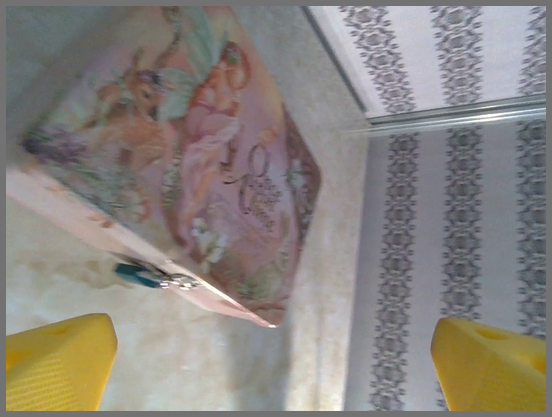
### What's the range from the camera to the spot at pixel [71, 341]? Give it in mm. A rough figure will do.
76 mm

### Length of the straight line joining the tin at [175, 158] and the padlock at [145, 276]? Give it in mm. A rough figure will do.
88 mm

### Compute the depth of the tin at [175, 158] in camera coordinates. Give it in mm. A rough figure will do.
198 mm

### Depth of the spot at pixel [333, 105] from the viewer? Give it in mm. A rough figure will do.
621 mm

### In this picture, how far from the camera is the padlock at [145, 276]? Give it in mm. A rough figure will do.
229 mm

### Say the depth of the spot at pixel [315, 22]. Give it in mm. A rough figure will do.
575 mm

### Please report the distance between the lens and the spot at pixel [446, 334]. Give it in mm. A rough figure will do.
88 mm

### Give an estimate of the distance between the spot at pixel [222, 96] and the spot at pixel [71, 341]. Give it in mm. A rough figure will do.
191 mm

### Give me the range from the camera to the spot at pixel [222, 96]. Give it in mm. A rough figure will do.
231 mm

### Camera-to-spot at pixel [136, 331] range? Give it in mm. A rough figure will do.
273 mm

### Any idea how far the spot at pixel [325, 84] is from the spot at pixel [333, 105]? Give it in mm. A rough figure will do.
45 mm

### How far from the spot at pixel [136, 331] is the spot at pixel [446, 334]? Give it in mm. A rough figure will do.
252 mm

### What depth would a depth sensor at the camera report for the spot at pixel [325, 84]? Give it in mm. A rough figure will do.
593 mm

